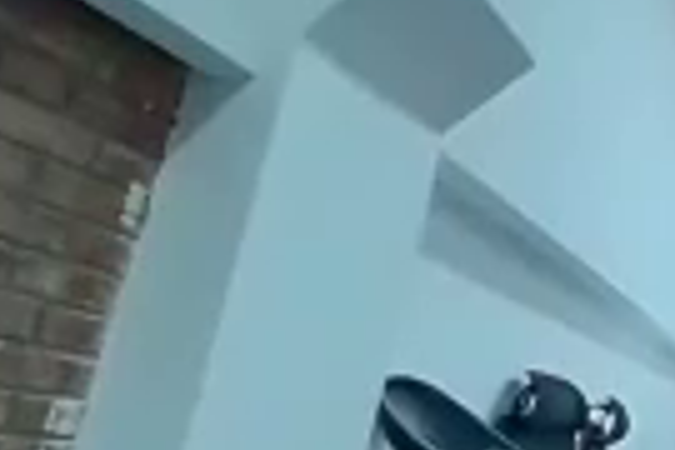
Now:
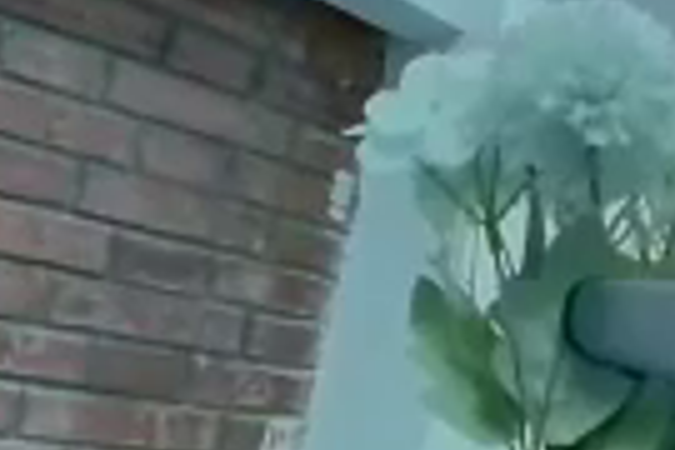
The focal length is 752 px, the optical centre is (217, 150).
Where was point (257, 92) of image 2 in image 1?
[68, 107]
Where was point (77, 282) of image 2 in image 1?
out of view
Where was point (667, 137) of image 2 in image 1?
moved
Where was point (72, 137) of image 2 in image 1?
out of view
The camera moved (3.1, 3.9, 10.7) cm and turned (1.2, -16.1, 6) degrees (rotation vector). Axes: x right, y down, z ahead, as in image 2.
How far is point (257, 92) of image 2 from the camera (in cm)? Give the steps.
In image 1: (68, 107)
Lens distortion: small
Without the rotation = (68, 107) rotated by (-1.2, 16.1, -6) degrees = (278, 128)
Parallax in y = 128 − 92 = 36 px
Pixels from centre = 128 − 150 = -22 px
Depth = (focal length × move down − pixels from centre × move ahead) / parallax = (752 × 3.9 − (-22) × 10.7) / 36 = (2932.8 − (-235.4)) / 36 = 3168.2 / 36 = 88.0 cm
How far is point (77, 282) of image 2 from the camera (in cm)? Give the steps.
In image 1: out of view, so can't triangulate
Estimated depth ≈ 75.8 cm
